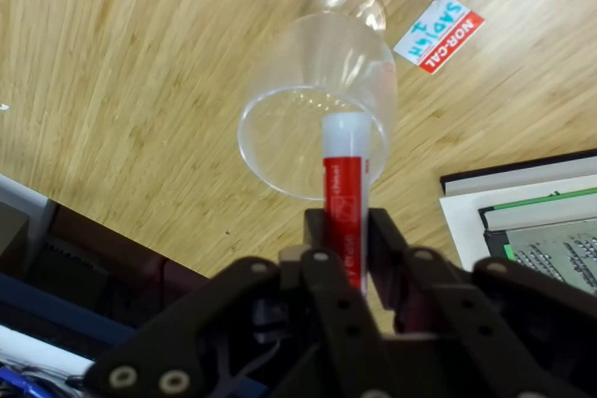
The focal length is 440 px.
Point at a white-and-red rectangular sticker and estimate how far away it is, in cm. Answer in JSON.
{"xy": [445, 25], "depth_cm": 30.7}
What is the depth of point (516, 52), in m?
0.311
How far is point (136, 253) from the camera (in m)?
1.005
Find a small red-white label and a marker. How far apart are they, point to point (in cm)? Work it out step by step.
Small red-white label: at (343, 167), depth ≈ 15.7 cm
Marker: at (345, 125), depth ≈ 15.8 cm
Difference across the image ≈ 1.5 cm
Depth difference = 15.8 - 15.7 = 0.1 cm
Distance = sqrt(difference across the image^2 + depth difference^2) = sqrt(1.5^2 + 0.1^2) = 1.5 cm
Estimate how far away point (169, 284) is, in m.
1.075
